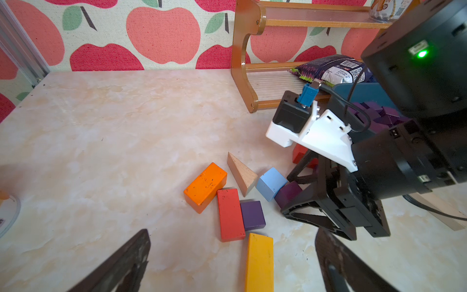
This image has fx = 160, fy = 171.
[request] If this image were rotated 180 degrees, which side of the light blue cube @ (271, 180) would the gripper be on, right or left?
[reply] right
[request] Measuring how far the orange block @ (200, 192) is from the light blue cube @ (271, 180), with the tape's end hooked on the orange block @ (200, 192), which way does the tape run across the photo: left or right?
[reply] right
